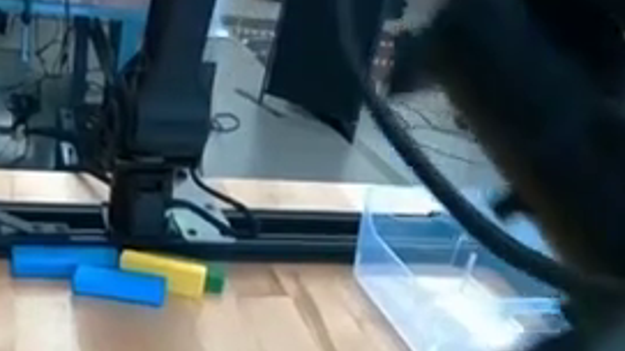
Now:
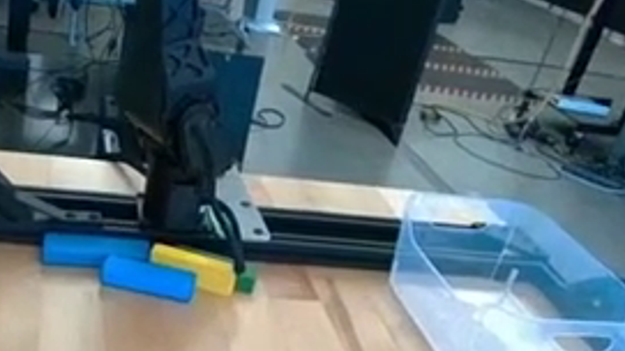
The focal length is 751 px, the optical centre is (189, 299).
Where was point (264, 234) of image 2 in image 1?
[229, 235]
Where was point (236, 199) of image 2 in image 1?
[200, 202]
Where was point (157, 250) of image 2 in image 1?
[126, 257]
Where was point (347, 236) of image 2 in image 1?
[310, 232]
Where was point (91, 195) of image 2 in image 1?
[56, 206]
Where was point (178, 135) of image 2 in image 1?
[140, 142]
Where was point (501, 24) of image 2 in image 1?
hidden
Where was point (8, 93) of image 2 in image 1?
out of view
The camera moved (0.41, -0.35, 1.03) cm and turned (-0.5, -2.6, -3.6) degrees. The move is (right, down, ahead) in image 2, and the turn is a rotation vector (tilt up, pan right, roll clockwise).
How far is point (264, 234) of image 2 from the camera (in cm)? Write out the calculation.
In image 1: (229, 235)
Lens distortion: small
Corrected for the turn = (229, 235) rotated by (0.5, 2.6, 3.6) degrees = (267, 232)
Disparity in x = 267 - 264 = 3 px, too small to triangulate
Depth ≈ 68.4 cm
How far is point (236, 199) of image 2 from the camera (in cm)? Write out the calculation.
In image 1: (200, 202)
Lens distortion: small
Corrected for the turn = (200, 202) rotated by (0.5, 2.6, 3.6) degrees = (240, 197)
Disparity in x = 240 - 236 = 4 px, too small to triangulate
Depth ≈ 70.9 cm
